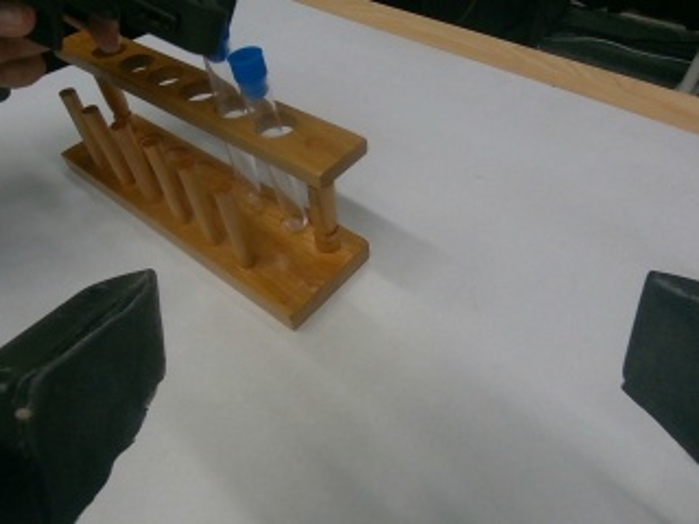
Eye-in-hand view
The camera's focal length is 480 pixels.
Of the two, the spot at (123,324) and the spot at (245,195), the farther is the spot at (245,195).
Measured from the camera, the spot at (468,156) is 35.3 cm away.
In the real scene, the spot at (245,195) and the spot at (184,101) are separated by 7.2 cm, point to point.
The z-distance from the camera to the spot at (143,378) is 7.6 cm.
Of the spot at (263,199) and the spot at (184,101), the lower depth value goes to the spot at (184,101).
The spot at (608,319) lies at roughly 25.4 cm from the camera.
